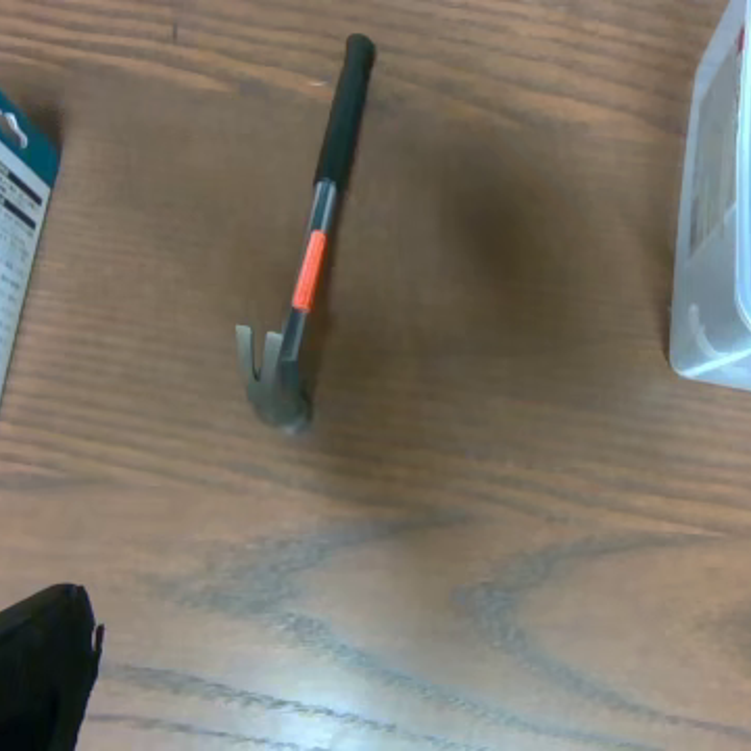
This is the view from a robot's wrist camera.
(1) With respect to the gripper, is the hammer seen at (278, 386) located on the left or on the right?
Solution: Going by the photo, left.
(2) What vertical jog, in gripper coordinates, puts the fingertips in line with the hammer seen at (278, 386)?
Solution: It's 4.7 centimetres down in the gripper's frame.
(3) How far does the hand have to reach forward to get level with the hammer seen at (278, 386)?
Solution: Roughly 16.3 centimetres.
